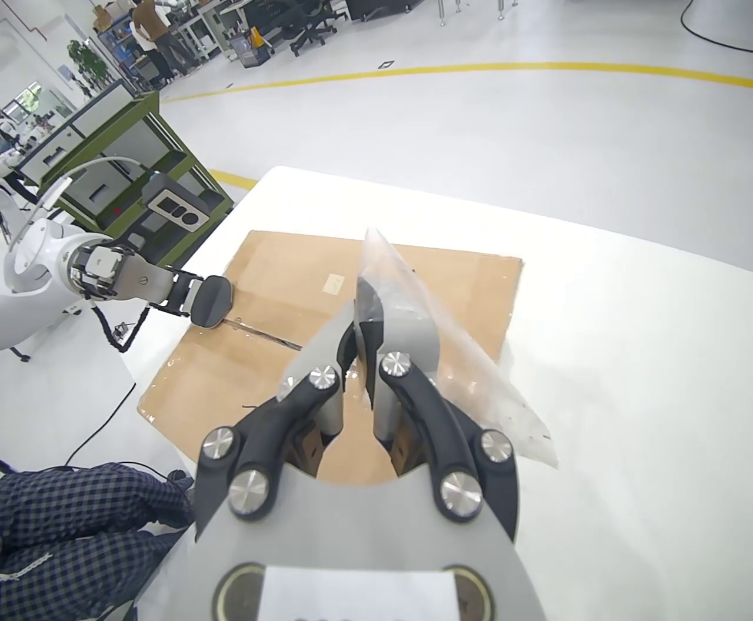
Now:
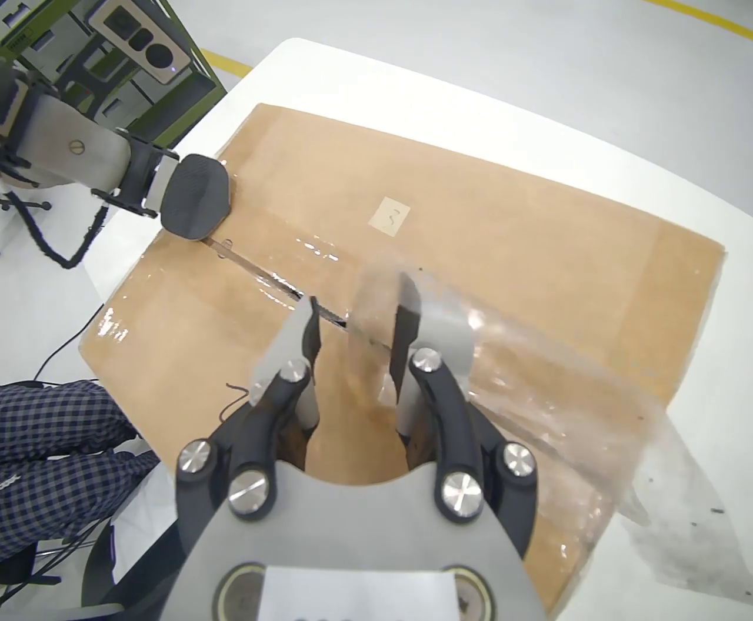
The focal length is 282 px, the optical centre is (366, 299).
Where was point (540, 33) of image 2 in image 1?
[486, 116]
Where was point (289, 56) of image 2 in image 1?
[277, 178]
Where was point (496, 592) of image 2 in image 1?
on the gripper
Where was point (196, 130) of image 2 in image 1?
[211, 240]
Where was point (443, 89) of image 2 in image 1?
[386, 188]
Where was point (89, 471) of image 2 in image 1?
[115, 546]
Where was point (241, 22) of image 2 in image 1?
[244, 145]
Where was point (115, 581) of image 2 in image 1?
out of view
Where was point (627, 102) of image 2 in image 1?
[571, 155]
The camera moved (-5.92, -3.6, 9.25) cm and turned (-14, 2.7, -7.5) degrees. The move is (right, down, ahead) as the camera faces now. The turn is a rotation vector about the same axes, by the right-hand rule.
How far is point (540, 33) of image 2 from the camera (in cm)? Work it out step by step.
Match in image 1: (486, 116)
Lens distortion: too large to triangulate
Estimated depth ≈ 128.0 cm
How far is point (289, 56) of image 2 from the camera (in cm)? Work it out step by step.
Match in image 1: (277, 178)
Lens distortion: too large to triangulate
Estimated depth ≈ 50.1 cm
